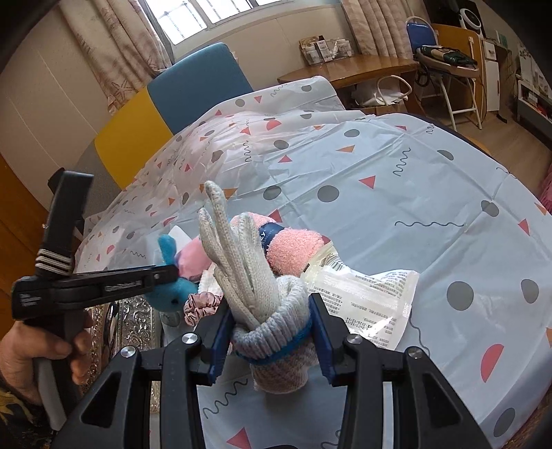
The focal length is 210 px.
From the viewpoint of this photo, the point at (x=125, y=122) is 659 millimeters away.
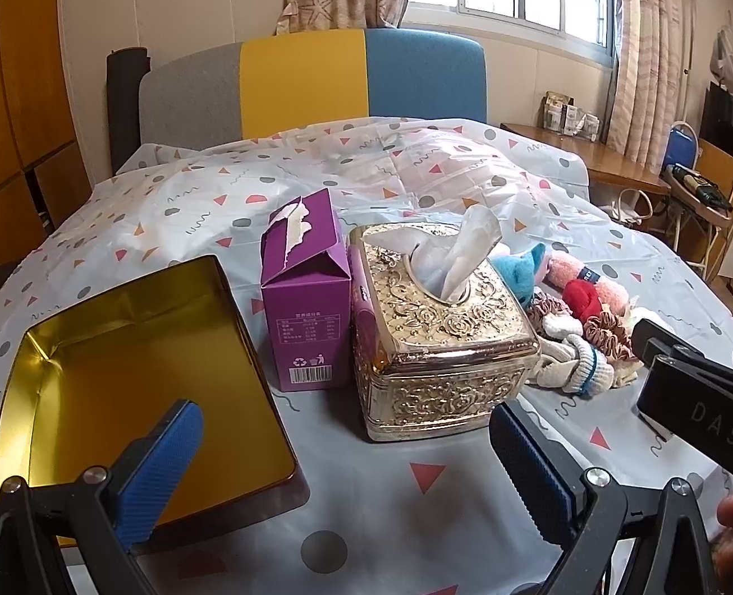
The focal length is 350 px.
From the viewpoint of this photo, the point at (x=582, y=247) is 491 millimeters away.
